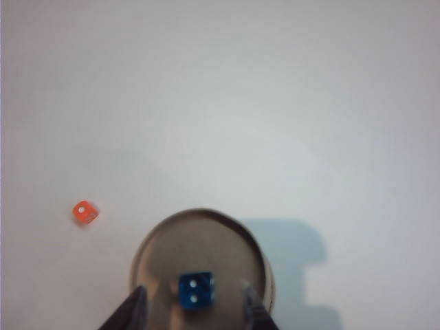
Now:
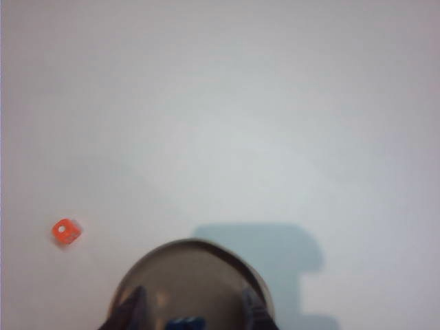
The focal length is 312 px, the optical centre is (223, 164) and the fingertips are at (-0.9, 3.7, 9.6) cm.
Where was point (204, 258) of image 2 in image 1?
[213, 226]
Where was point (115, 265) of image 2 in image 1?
[131, 241]
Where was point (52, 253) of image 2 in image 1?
[73, 231]
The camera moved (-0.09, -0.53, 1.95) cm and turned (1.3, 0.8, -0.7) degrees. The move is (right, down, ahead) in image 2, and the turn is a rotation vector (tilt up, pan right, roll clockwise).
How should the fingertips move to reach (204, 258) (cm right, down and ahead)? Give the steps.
Same point in image 1: (213, 226)
Lens distortion: small
Corrected for the turn = (213, 226) rotated by (-1.3, -0.8, 0.7) degrees = (208, 233)
Disparity in y = 233 - 258 = -25 px
Pixels from centre = 233 - 164 = 69 px
Depth = (focal length * move down - pixels from centre * move ahead) / disparity = (312 * (-0.53) - 69 * 1.95) / (-25) = (-165.36 - 134.55) / (-25) = -299.91 / (-25) = 12.0 cm
Right of the camera = (x - centre x) * depth / focal length = (204 - 223) * 12.0 / 312 = -0.7 cm
Down from the camera = (y - centre y) * depth / focal length = (258 - 164) * 12.0 / 312 = 3.6 cm
From the fingertips = (right, down, depth) - fingertips = (-0.7, 3.6, 12.0) - (-0.9, 3.7, 9.6) = (0.2, -0.1, 2.4) cm
Between the fingers? no
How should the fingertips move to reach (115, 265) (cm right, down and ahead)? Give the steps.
Same point in image 1: (131, 241)
Lens distortion: small
Corrected for the turn = (131, 241) rotated by (-1.3, -0.8, 0.7) degrees = (125, 248)
Disparity in y = 248 - 265 = -17 px
Pixels from centre = 248 - 164 = 84 px
Depth = (focal length * move down - pixels from centre * move ahead) / disparity = (312 * (-0.53) - 84 * 1.95) / (-17) = (-165.36 - 163.8) / (-17) = -329.16 / (-17) = 19.4 cm
Right of the camera = (x - centre x) * depth / focal length = (115 - 223) * 19.4 / 312 = -6.7 cm
Down from the camera = (y - centre y) * depth / focal length = (265 - 164) * 19.4 / 312 = 6.3 cm
From the fingertips = (right, down, depth) - fingertips = (-6.7, 6.3, 19.4) - (-0.9, 3.7, 9.6) = (-5.8, 2.6, 9.8) cm
Between the fingers? no
